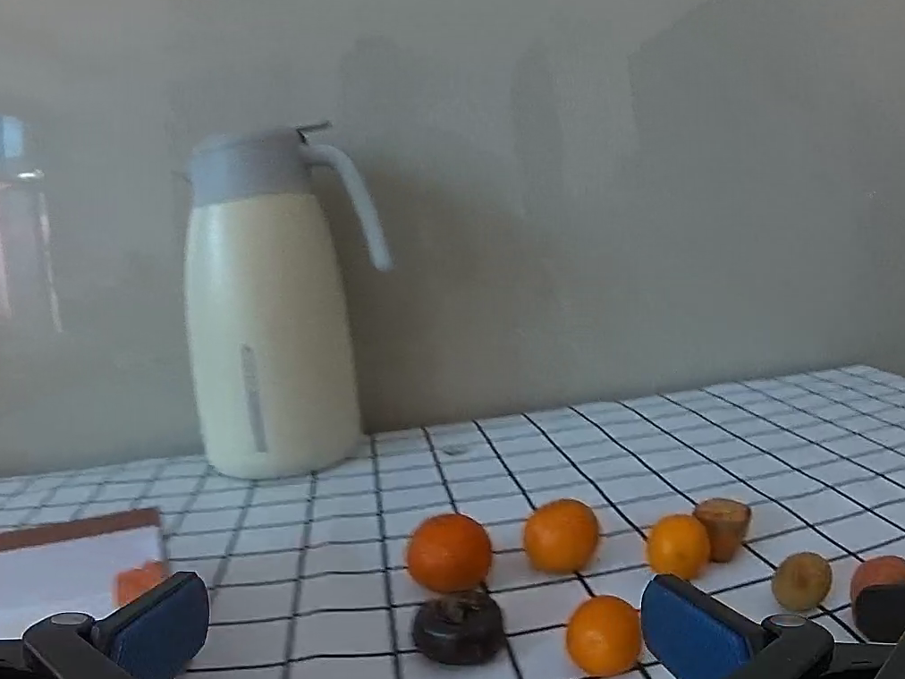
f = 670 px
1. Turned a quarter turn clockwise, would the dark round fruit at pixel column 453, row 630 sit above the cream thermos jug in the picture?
no
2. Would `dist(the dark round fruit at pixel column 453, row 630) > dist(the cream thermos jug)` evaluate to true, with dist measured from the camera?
no
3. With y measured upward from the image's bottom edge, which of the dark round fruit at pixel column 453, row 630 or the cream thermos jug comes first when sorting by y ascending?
the dark round fruit
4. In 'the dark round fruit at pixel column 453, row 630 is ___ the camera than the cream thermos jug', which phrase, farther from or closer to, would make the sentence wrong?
farther from
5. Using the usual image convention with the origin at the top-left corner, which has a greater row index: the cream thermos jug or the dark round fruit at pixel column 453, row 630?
the dark round fruit
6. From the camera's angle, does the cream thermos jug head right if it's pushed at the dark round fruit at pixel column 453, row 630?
yes
